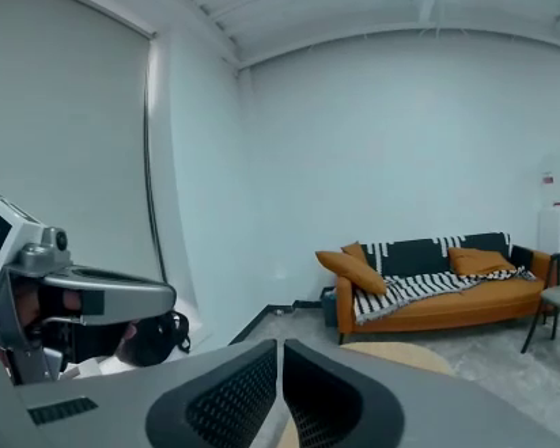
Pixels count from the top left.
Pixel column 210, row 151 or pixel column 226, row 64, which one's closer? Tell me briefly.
pixel column 210, row 151
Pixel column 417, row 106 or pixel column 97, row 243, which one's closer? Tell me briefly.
pixel column 97, row 243
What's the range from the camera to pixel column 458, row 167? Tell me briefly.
The depth is 1.44 meters.
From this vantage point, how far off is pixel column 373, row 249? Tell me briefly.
1.72 meters, roughly.
